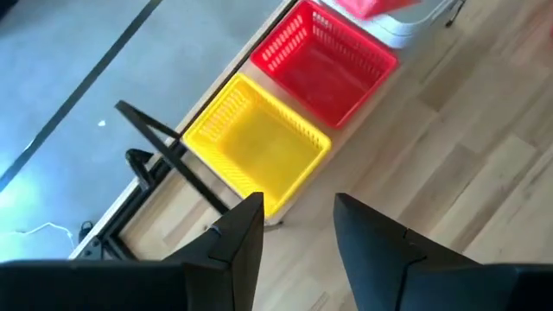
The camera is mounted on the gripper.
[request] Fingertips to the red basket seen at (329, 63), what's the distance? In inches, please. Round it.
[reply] 14 in
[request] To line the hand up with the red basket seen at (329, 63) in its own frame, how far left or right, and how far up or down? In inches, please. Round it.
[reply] right by 3 in, up by 2 in
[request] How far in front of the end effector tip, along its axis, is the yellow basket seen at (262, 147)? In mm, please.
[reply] 280 mm
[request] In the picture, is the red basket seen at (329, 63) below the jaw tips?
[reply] no
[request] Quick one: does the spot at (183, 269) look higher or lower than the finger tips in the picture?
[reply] lower
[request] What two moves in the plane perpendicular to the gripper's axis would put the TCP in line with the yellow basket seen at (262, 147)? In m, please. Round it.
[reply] left by 0.03 m, down by 0.07 m
